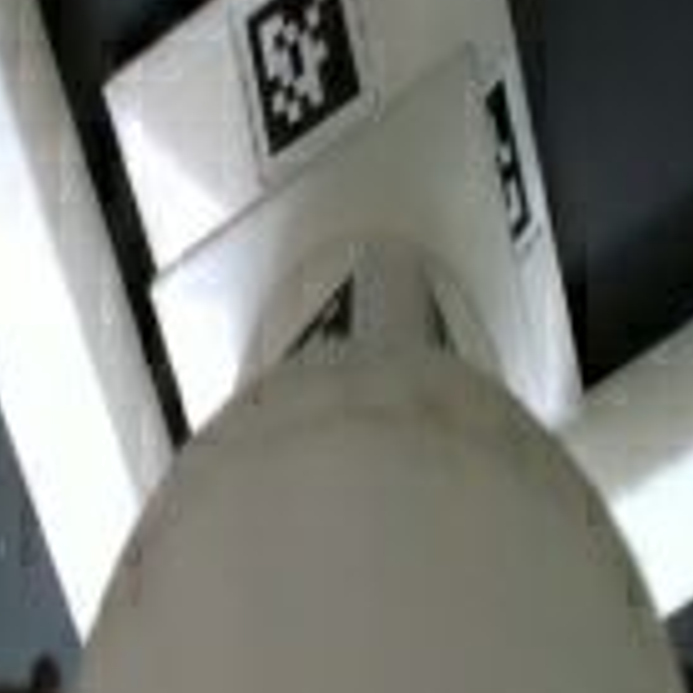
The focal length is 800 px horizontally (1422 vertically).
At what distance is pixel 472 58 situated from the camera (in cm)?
12.4

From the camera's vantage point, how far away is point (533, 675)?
66 mm

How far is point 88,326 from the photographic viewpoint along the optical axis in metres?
0.16

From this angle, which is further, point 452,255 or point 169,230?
point 169,230

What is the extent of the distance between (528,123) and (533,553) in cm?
12.0

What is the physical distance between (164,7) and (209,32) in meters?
0.01

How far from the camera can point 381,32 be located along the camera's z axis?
165mm

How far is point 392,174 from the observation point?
126 millimetres

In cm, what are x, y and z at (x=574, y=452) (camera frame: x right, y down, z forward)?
(5.4, 1.4, 19.1)

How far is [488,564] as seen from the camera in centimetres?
6.7

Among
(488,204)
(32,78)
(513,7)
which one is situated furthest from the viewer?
(513,7)

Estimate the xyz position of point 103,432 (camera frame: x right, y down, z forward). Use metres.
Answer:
(-0.050, 0.010, 0.164)

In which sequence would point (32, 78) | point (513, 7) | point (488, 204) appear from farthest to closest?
point (513, 7) > point (32, 78) > point (488, 204)

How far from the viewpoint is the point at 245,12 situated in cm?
17.1

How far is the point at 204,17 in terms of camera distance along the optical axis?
6.79 inches

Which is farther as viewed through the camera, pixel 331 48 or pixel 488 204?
pixel 331 48

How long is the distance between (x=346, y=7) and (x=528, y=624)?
0.374ft

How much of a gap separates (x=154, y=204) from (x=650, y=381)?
11.9cm

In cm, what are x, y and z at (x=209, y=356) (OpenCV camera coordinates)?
(-2.3, 0.1, 13.1)

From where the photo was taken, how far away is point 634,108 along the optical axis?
0.19 meters

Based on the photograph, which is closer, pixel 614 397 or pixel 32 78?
pixel 32 78

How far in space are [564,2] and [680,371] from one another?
2.20 inches

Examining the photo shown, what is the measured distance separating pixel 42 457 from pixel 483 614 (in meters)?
0.12
